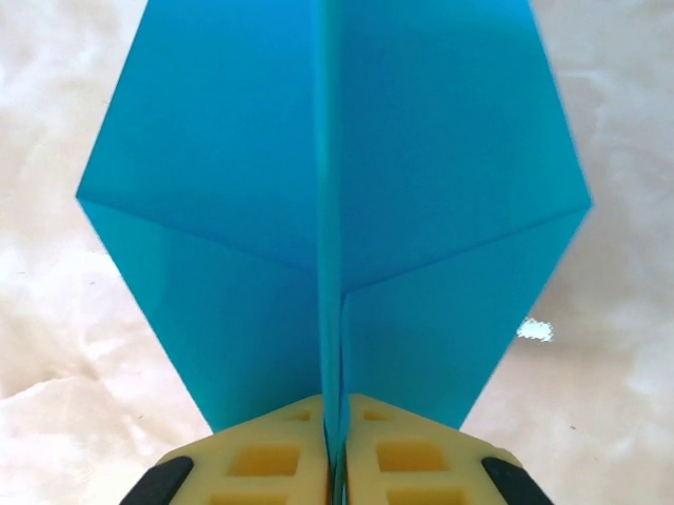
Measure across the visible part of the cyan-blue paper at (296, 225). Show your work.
Actual size ~ 13.4 cm
Endpoints: (94, 225), (578, 225)
Size in pixels = 578 - 94 = 484 px
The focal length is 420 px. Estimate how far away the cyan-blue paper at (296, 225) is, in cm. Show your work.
Distance = focal length * actual size / size in pixels = 420 * 13.4 / 484 = 11.6 cm
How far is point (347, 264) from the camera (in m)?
0.111
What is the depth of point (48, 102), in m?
0.117
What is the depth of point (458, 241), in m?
0.110
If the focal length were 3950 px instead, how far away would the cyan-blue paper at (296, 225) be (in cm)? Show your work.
Distance = focal length * actual size / size in pixels = 3950 * 13.4 / 484 = 109.4 cm
